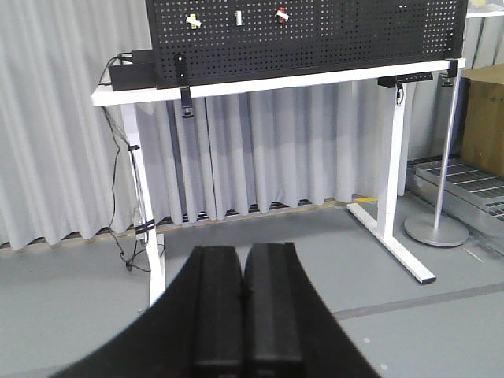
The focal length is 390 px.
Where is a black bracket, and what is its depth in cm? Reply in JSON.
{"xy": [181, 62], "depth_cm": 110.1}
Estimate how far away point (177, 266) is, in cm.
171.5
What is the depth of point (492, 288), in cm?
147.5
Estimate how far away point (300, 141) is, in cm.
203.1
